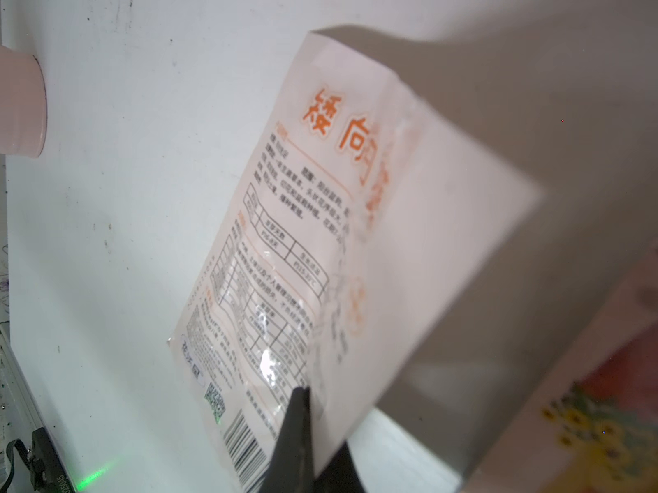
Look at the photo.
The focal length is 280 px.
distant one of the spot at <42, 319>, the spot at <538, 64> - The spot at <42, 319>.
shallower of the spot at <624, 364> and the spot at <90, 393> - The spot at <624, 364>.
depth of the spot at <309, 414> - 0.083 m.
camera depth of the spot at <158, 108> - 0.143 m.
the spot at <158, 108> to the spot at <42, 319> dist - 0.322 m.
dist the spot at <615, 407> to the spot at <90, 393> - 0.344 m.
